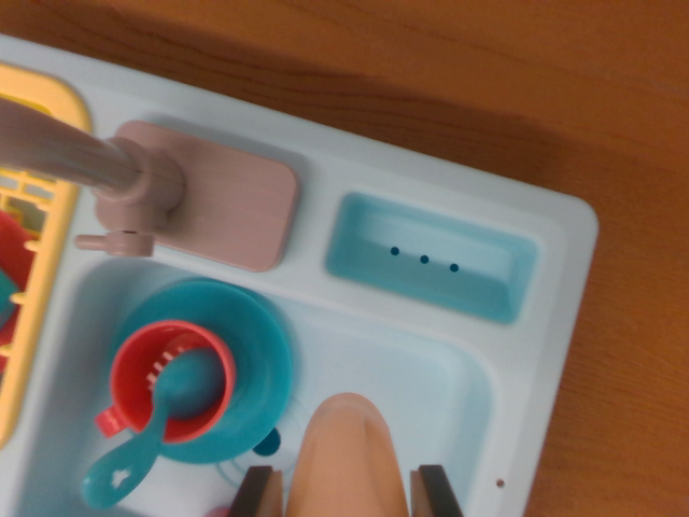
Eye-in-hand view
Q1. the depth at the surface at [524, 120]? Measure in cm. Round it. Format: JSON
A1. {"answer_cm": 39}

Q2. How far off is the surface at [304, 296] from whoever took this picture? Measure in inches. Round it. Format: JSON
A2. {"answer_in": 12}

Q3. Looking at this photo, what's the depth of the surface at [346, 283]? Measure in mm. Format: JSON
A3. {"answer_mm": 301}

